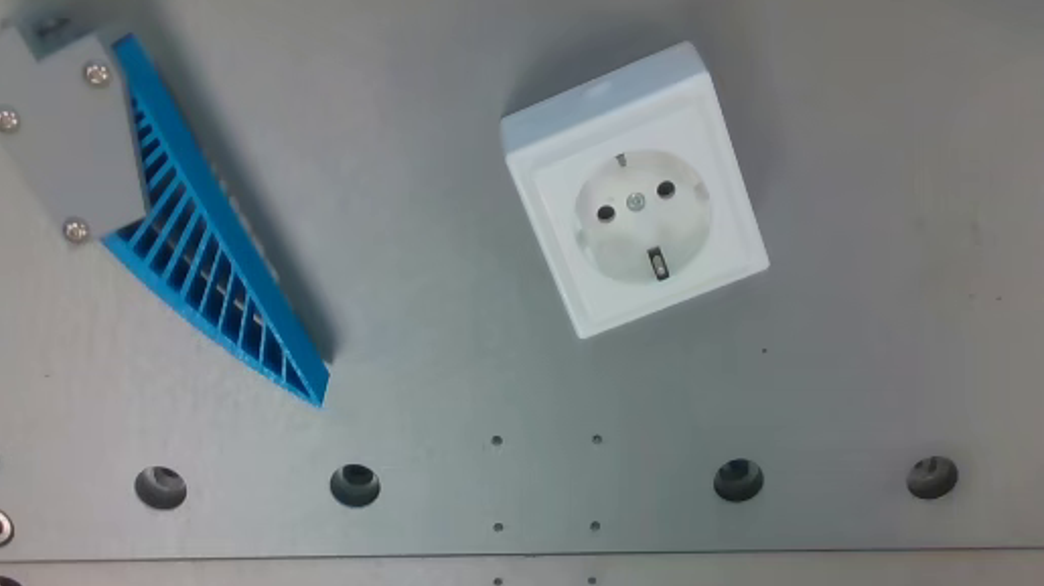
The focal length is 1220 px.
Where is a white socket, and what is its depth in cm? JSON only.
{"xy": [625, 171], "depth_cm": 35.7}
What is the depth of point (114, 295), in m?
0.413
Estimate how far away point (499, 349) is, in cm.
42.4
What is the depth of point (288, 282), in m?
0.412
